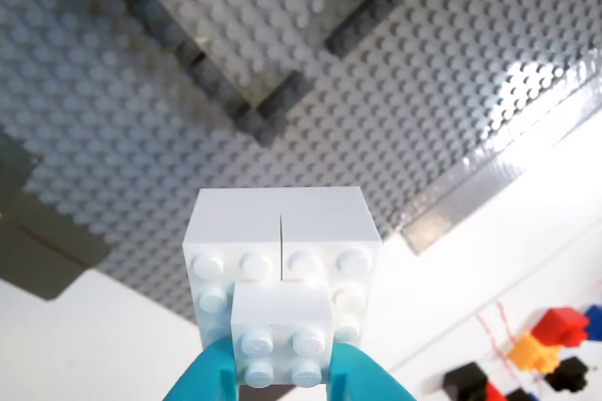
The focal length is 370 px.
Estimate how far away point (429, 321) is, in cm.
28.0
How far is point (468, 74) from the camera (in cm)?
17.5
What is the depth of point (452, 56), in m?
0.168
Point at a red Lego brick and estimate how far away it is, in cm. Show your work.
Pixel: (562, 325)
Opposite edges: (559, 344), (561, 308)
Size in pixels = sqrt((561 - 559)^2 + (344 - 308)^2) = 36 px
Real size ≈ 3.0 cm
Distance from the camera = focal length * real size / size in pixels = 370 * 3.0 / 36 = 30.8 cm
